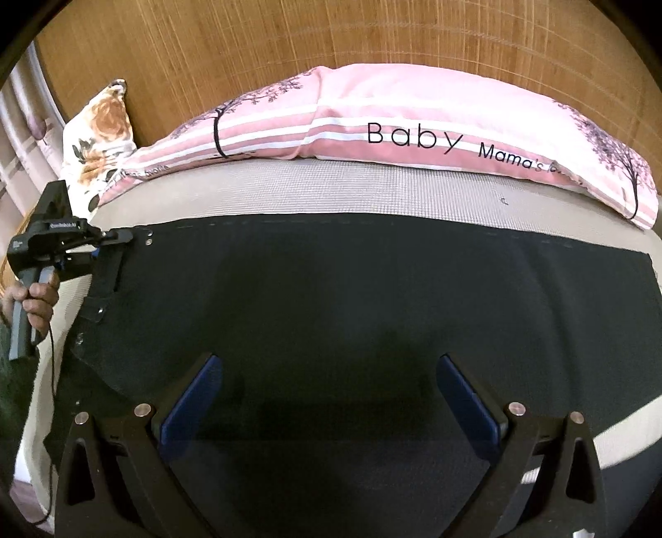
the depth at point x=185, y=214? Answer in inches.
Answer:
10.7 in
Assess if point x=248, y=176 is at a larger distance from the camera than point x=331, y=244.
Answer:
yes
Find the distance between point x=368, y=220 and the camera. Answer in inches.
Answer:
8.4 in
Report the point-to-point distance between point x=368, y=220 and point x=248, y=176. Answer in inches.
Answer:
6.7 in
Depth to point x=515, y=164, please. Answer in inches.
Answer:
7.6 in
